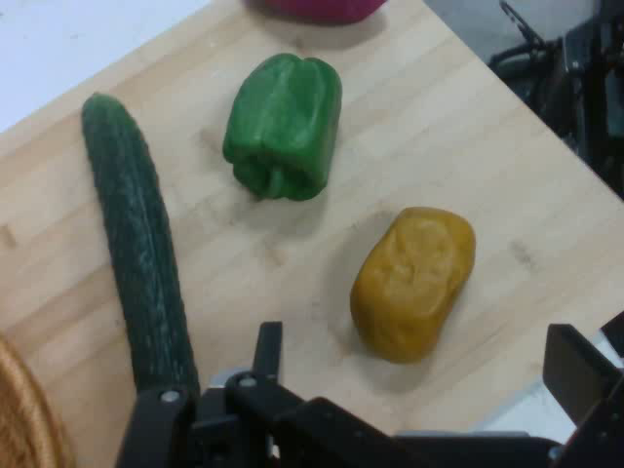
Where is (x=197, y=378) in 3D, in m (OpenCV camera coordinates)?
(-0.070, 0.089, 0.360)

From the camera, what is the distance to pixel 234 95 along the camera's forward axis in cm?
42.4

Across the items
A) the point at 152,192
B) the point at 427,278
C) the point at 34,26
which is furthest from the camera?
the point at 34,26

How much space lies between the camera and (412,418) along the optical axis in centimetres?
34.3

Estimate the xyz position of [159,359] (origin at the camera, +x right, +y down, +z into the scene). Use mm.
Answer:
(-89, 73, 345)

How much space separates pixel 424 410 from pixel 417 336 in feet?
0.167

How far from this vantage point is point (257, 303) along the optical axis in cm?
37.4

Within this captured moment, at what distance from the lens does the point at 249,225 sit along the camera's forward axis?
0.392 meters

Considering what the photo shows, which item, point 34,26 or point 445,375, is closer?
point 445,375

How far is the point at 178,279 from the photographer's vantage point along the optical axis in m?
0.379

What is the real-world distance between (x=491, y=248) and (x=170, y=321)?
7.97 inches

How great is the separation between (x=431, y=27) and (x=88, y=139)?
252 mm

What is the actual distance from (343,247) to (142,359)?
0.140 m

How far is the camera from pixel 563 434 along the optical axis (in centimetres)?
33.2

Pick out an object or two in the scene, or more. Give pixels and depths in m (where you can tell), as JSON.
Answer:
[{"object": "glossy green bell pepper", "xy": [286, 125], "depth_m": 0.350}, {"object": "knobbly mustard-yellow potato", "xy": [414, 283], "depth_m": 0.327}, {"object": "magenta sweet potato", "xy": [322, 8]}, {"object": "long dark green cucumber", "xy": [136, 253], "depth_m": 0.363}]

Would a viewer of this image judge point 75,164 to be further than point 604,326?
Yes

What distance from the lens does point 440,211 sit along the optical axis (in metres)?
0.350

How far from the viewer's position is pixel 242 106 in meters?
0.356
